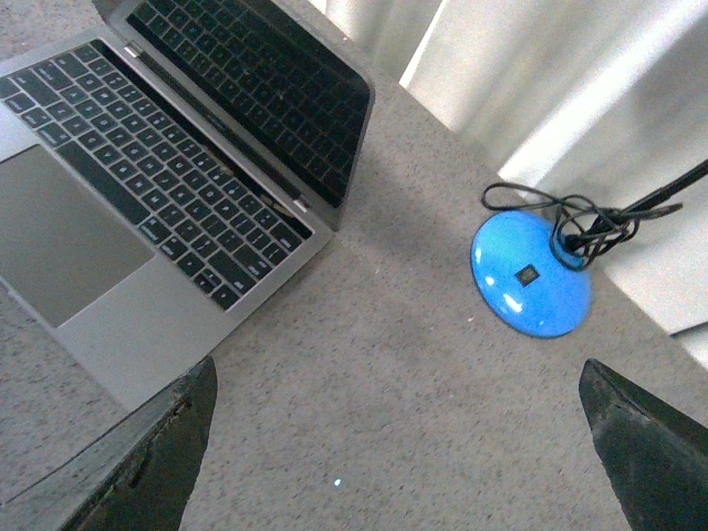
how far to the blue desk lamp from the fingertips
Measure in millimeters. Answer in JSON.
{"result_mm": 363}
